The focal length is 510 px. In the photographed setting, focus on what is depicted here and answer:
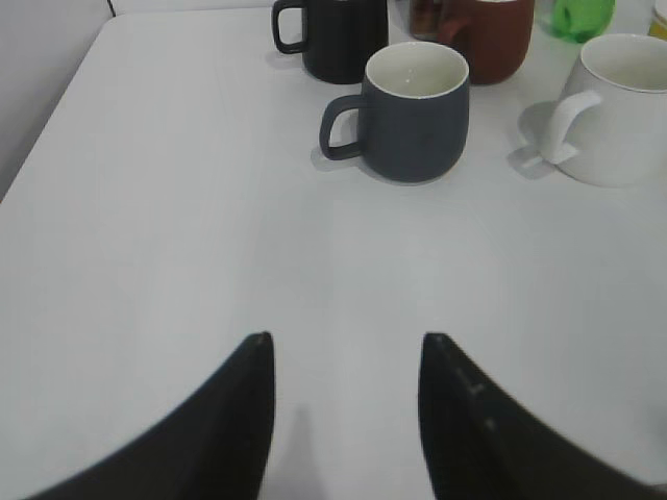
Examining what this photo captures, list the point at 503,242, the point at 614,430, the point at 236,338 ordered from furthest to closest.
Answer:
the point at 503,242
the point at 236,338
the point at 614,430

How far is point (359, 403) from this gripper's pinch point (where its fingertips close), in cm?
18.5

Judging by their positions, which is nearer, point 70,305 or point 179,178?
point 70,305

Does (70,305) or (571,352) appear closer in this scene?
(571,352)

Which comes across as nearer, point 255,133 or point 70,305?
point 70,305

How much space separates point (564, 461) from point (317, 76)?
1.621 feet

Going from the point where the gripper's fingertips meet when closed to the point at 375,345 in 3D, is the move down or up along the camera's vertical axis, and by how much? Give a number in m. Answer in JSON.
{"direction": "down", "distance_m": 0.035}

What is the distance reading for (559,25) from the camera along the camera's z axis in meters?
0.559

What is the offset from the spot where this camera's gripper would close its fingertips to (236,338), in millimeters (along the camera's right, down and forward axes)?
(-65, 31, 206)

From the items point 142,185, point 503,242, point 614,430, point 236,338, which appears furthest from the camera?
point 142,185

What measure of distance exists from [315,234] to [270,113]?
0.164 m

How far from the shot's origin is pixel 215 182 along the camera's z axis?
0.425 meters

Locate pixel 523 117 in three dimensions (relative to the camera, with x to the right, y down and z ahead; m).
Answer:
(0.173, -0.105, 0.469)

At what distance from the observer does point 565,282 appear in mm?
344

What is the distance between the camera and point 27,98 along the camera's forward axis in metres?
0.512

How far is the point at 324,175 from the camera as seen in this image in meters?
0.426

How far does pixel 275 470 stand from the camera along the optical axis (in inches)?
10.70

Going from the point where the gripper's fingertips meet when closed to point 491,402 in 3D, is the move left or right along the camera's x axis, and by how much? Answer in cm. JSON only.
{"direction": "right", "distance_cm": 2.4}

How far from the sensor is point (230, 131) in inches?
18.53

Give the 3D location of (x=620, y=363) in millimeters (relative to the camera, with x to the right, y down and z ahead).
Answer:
(169, 77, 305)

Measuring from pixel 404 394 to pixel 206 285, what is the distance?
0.152m

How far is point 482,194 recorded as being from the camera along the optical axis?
0.404 m

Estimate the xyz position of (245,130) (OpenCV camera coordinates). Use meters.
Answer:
(-0.081, -0.094, 0.471)

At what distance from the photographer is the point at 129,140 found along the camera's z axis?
0.468 metres

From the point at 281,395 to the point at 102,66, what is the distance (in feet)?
1.428

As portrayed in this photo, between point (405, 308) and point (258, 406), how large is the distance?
24.4 cm

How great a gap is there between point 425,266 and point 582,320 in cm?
10.3
